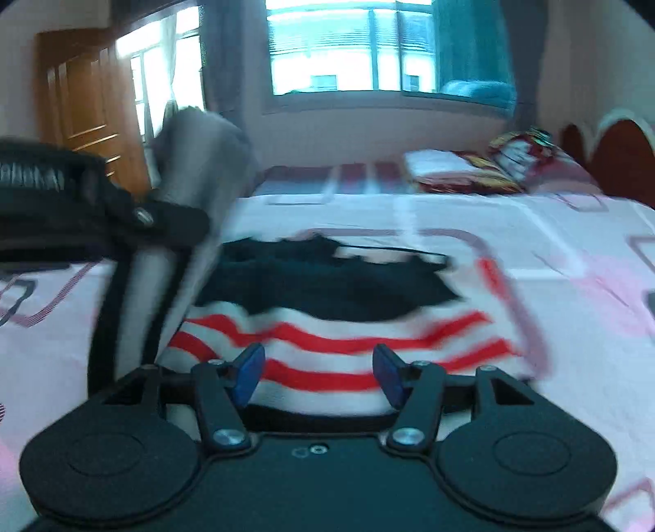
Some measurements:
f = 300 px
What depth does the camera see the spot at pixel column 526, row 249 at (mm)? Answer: 344 millimetres
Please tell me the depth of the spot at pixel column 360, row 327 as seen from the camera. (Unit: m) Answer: 0.239 metres
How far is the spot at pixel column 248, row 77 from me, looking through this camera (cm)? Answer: 157.9 centimetres
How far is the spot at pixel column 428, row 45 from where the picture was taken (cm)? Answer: 149.5 centimetres
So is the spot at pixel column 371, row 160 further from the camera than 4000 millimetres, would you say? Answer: Nope
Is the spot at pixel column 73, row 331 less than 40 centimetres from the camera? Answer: Yep
